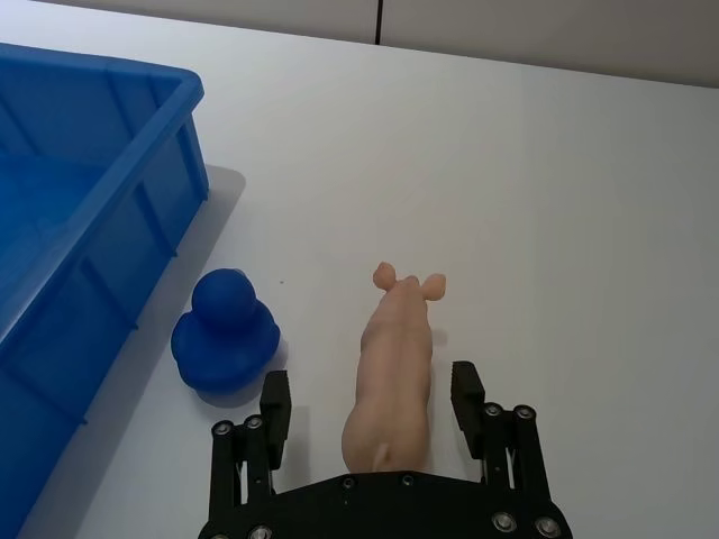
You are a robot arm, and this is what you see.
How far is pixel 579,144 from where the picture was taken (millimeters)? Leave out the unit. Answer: 331
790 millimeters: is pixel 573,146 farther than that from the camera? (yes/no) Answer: no
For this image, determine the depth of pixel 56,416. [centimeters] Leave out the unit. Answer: 17.1
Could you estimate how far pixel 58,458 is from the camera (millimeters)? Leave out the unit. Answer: 178
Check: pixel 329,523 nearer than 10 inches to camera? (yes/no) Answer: yes
